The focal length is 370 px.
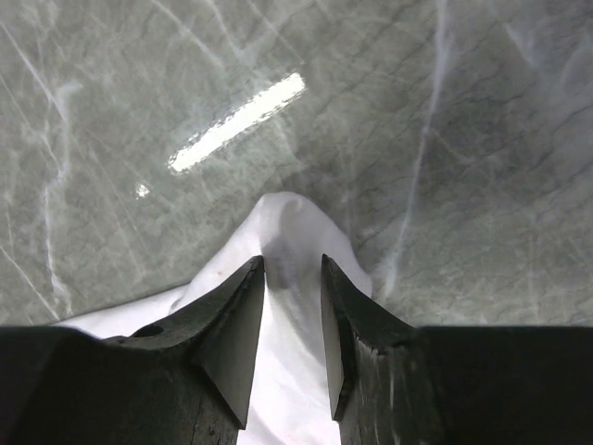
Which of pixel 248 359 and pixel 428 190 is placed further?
pixel 428 190

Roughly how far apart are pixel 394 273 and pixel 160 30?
14.2 cm

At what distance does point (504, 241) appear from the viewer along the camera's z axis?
145 mm

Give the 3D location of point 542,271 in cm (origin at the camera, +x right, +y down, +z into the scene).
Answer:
(9.7, 2.1, 14.7)

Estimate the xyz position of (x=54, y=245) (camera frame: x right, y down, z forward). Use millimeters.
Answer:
(-157, 15, 226)

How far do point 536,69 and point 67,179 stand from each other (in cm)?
21.9

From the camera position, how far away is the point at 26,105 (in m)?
0.178

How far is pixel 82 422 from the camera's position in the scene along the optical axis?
0.115 ft

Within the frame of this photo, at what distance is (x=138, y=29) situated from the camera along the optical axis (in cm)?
14.4

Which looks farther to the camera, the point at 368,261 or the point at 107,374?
the point at 368,261

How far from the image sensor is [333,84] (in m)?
0.134

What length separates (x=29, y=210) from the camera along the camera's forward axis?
0.216 metres

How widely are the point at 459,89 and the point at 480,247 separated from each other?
0.213 ft

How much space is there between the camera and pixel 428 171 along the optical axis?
5.51 inches

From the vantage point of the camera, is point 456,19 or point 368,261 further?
point 368,261

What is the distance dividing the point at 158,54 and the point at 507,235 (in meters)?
0.158

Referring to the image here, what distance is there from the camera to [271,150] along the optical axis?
154mm

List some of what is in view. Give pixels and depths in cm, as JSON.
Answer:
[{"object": "large white cloth t-shirt", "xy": [295, 222], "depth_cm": 15.4}]
